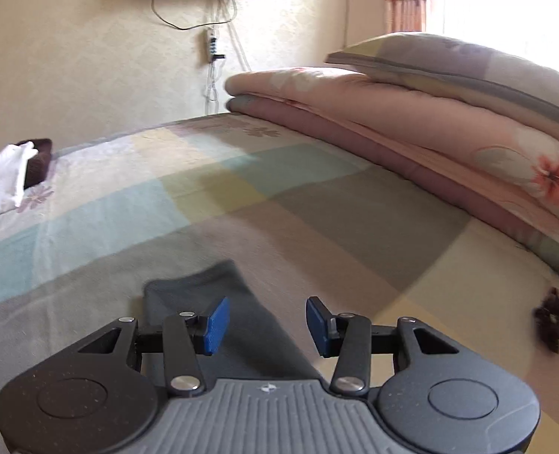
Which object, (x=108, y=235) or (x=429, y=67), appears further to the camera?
(x=429, y=67)

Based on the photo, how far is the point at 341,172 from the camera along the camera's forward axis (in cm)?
51.6

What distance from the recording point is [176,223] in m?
0.354

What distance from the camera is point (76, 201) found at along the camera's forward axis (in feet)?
1.308

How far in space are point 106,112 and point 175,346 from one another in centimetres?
147.6

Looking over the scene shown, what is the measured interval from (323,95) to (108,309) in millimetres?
608

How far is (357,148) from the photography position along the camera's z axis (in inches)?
23.20

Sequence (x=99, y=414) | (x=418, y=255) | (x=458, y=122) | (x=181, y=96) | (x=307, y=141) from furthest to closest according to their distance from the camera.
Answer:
(x=181, y=96) → (x=307, y=141) → (x=458, y=122) → (x=418, y=255) → (x=99, y=414)

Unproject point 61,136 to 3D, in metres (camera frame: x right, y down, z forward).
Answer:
(-1.065, -0.466, 1.009)

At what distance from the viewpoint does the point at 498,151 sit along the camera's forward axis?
0.317 m

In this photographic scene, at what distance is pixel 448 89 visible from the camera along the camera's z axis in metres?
0.410

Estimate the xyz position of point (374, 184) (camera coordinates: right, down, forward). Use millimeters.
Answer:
(173, -77, 482)

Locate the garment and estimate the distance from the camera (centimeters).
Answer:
[207, 284], 26.2 centimeters

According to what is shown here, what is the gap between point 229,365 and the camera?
193 mm

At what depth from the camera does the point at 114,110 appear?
1.144 metres

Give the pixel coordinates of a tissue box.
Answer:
(31, 165)

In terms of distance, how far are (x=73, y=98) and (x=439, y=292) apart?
153.3cm

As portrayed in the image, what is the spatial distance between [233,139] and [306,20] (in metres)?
1.555

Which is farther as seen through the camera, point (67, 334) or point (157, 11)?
point (157, 11)

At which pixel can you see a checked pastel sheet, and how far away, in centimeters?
[315, 191], 44.3 centimeters
